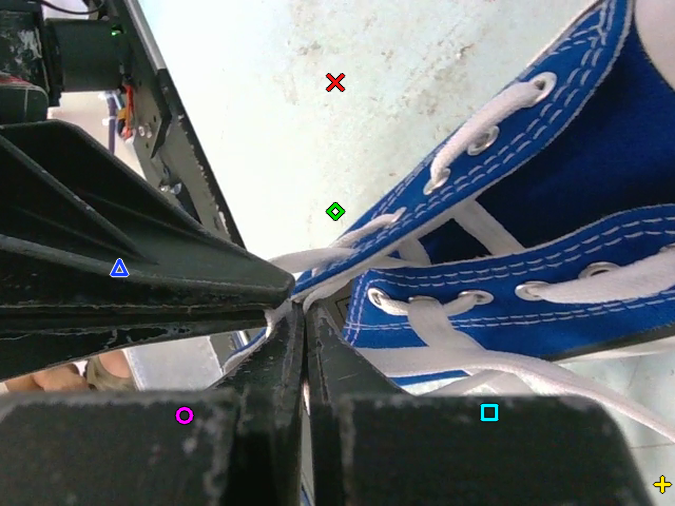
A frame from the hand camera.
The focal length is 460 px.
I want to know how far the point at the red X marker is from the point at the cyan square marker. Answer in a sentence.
Taking depth into account, the point at the red X marker and the point at the cyan square marker are 21.7cm apart.
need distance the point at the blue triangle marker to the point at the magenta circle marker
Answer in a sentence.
Measured point to point, the point at the blue triangle marker and the point at the magenta circle marker are 6.9cm apart.
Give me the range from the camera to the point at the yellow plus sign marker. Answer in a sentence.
Seen from the camera, the point at the yellow plus sign marker lies at a depth of 15.8cm.
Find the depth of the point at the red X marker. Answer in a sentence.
In this image, the depth of the point at the red X marker is roughly 22.8cm.
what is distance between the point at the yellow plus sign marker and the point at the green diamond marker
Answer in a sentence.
The 3D distance between the point at the yellow plus sign marker and the point at the green diamond marker comes to 17.6cm.
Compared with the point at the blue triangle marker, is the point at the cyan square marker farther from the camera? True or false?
False
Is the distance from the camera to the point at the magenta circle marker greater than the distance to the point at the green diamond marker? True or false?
False
